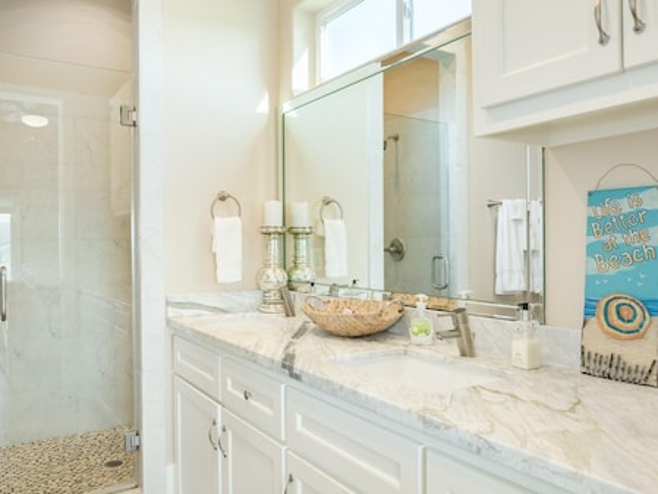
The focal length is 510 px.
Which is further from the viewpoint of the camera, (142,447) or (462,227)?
(142,447)

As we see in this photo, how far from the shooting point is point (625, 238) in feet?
4.39

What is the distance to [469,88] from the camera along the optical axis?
5.56ft

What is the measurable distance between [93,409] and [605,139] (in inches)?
101

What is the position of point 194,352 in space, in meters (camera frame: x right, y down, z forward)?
(-0.55, 0.43, 2.07)

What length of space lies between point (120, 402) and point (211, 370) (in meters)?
0.90

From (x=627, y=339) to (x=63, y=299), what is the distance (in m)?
2.46

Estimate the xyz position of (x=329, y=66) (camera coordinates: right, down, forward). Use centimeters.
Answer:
(0, -92, 263)

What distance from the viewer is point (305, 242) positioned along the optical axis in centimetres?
255

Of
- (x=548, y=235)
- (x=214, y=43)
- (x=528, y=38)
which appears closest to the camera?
(x=528, y=38)

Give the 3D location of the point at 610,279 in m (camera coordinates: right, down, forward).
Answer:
(0.70, 0.08, 1.35)

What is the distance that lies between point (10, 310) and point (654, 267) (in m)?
2.55

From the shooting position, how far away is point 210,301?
242cm

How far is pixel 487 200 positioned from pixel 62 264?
2090 mm

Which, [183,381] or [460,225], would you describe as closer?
[460,225]

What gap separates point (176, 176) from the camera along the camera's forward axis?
2360 millimetres

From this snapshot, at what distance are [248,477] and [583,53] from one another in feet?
4.87

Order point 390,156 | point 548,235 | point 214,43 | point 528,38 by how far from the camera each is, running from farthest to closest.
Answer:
1. point 214,43
2. point 390,156
3. point 548,235
4. point 528,38

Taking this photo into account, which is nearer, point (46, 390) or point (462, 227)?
point (462, 227)

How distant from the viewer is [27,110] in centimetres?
240

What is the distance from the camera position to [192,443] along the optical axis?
2086 millimetres

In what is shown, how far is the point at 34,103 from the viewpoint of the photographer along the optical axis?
242cm

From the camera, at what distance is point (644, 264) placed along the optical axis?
130 centimetres
